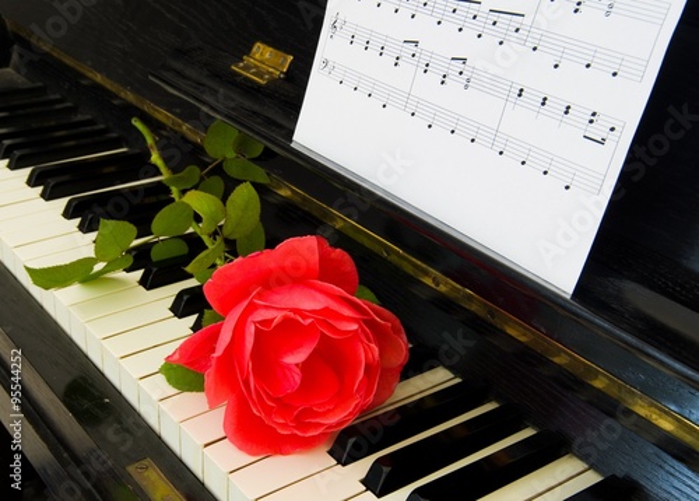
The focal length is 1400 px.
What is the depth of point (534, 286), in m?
0.679
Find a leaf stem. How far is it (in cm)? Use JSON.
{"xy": [167, 174], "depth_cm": 90.2}
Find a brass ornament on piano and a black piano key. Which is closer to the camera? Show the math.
Brass ornament on piano: pixel (263, 63), depth ~ 87.3 cm
Black piano key: pixel (404, 421), depth ~ 73.7 cm
Depths: 73.7 < 87.3
Answer: black piano key
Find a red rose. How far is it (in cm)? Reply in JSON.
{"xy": [292, 346], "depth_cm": 70.4}
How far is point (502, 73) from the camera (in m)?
0.689
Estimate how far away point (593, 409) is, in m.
0.721
